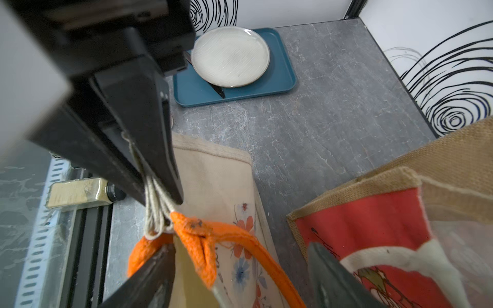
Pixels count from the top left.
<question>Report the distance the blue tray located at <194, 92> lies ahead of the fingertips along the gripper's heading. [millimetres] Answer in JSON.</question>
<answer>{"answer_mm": 383}</answer>
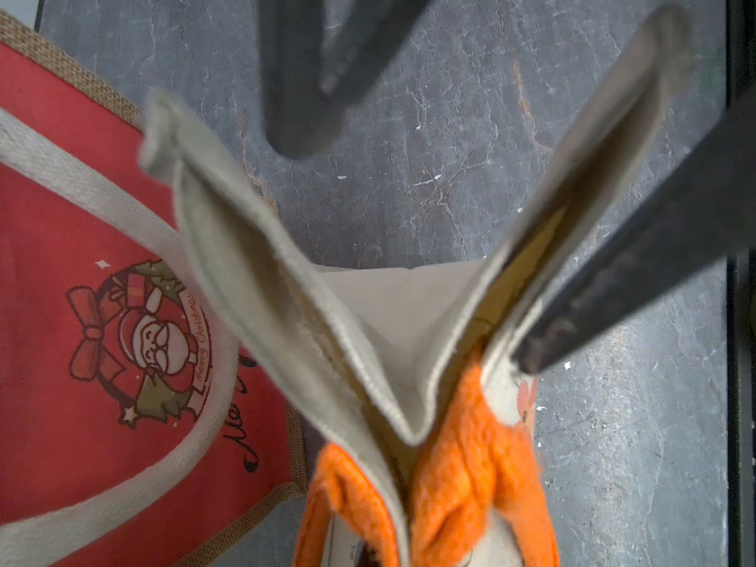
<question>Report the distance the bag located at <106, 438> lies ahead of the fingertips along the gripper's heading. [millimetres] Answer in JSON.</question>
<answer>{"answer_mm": 67}</answer>
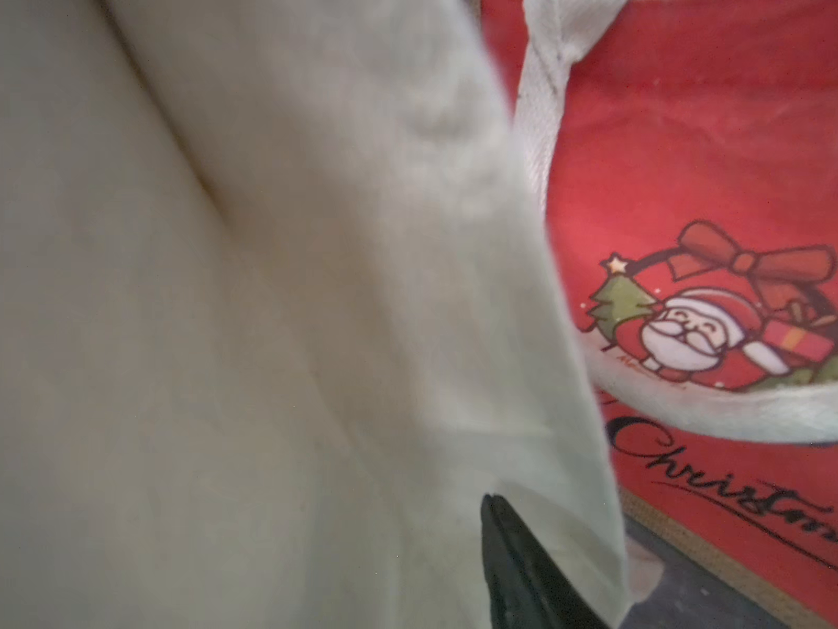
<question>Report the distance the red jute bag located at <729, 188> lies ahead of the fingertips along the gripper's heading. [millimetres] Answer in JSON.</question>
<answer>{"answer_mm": 70}</answer>
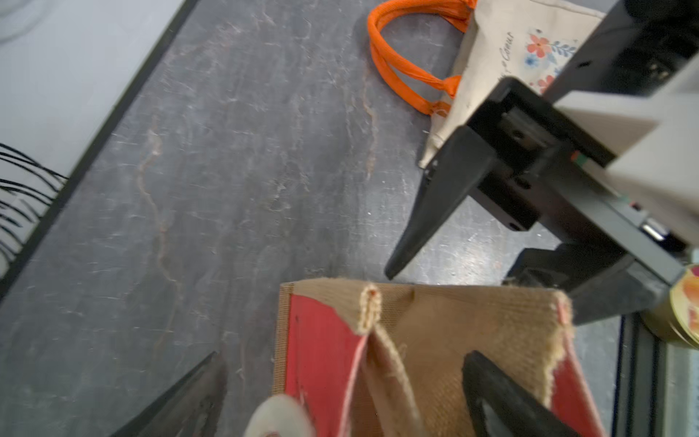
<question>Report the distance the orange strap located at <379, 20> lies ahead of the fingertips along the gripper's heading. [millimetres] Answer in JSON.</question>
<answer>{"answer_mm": 393}</answer>
